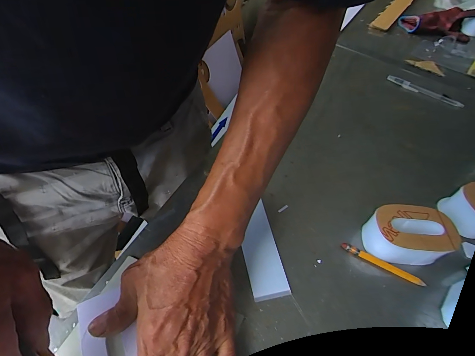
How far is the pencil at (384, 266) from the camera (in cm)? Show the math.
Edge pixels: (341, 244), (426, 285)
Real span across the view ≈ 10.6 cm
Span in the image = √((426 − 341)² + (285 − 244)²) = 94 px
Focal length ≈ 270 px
Distance = focal length × real span / span in the image = 270 × 10.6 / 94 = 30.4 cm
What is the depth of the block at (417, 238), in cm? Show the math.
Edge pixels: (361, 230), (461, 241)
Real span across the view ≈ 11.4 cm
Span in the image = √((461 − 361)² + (241 − 230)²) = 101 px
Distance = focal length × real span / span in the image = 270 × 11.4 / 101 = 30.5 cm
